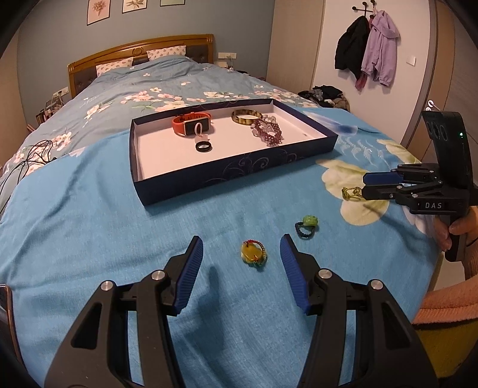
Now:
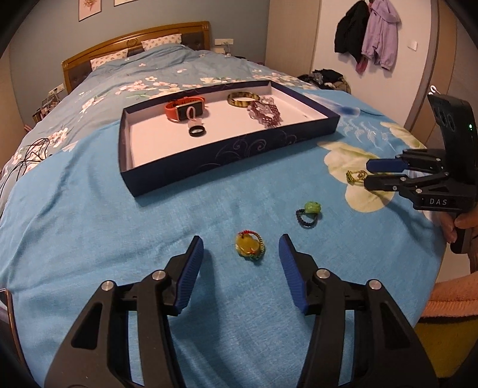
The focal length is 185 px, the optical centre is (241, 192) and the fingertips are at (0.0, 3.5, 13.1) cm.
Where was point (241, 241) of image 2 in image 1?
[246, 249]
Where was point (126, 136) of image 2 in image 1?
[135, 147]
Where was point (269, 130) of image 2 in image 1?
[272, 149]
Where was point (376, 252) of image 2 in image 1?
[369, 261]
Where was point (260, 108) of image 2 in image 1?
[263, 127]
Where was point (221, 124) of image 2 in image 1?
[226, 140]
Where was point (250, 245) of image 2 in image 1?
[254, 253]
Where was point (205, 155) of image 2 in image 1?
[213, 170]
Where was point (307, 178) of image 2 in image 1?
[306, 194]
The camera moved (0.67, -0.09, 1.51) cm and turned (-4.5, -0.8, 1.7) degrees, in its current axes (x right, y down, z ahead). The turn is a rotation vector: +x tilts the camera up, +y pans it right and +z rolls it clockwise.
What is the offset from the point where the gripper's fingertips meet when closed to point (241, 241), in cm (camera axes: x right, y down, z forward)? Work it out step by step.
Match in image 1: (246, 249)
Lens distortion: small
With the camera's turn undone = (246, 249) rotated by (4.5, 0.8, -1.7) degrees = (250, 233)
Shift in x = 250 - 241 = 9 px, too small to triangulate
Estimated depth ≈ 12.6 cm
Right of the camera = (x - centre x) × depth / focal length = (241 - 241) × 12.6 / 185 = 0.0 cm
Down from the camera = (y - centre y) × depth / focal length = (241 - 192) × 12.6 / 185 = 3.3 cm
From the fingertips = (right, down, depth) - fingertips = (0.0, 3.3, 12.6) - (0.0, 3.5, 13.1) = (0.0, -0.2, -0.5) cm
Between the fingers? yes
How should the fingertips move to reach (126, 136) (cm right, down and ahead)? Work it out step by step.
Match in image 1: (135, 147)
Lens distortion: too large to triangulate
Estimated depth ≈ 21.1 cm
Right of the camera ≈ -15.9 cm
Down from the camera ≈ -7.8 cm
From the fingertips = (right, down, depth) - fingertips = (-15.9, -7.8, 21.1) - (0.0, 3.5, 13.1) = (-15.9, -11.3, 8.0) cm
Between the fingers? no
